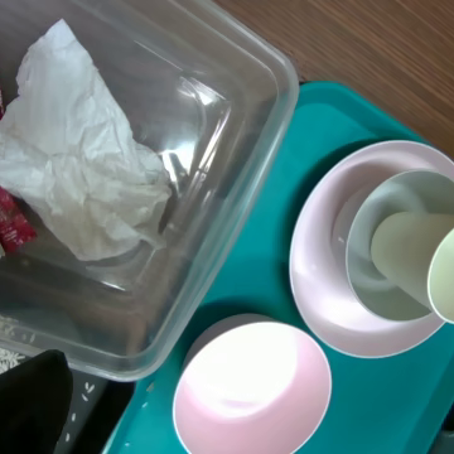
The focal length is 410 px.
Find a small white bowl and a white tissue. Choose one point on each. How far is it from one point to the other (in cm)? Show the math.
Small white bowl: pixel (255, 384), depth ≈ 33.9 cm
White tissue: pixel (61, 153), depth ≈ 24.1 cm
Offset in the image plane ≈ 20.6 cm
Depth offset = 33.9 − 24.1 = 9.8 cm
Total distance = √(offset in the image plane² + depth offset²) = √(20.6² + 9.8²) = 22.8 cm
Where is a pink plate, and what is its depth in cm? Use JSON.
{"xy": [356, 332], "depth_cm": 36.2}
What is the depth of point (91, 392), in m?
0.30
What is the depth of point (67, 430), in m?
0.29
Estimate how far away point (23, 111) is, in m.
0.23
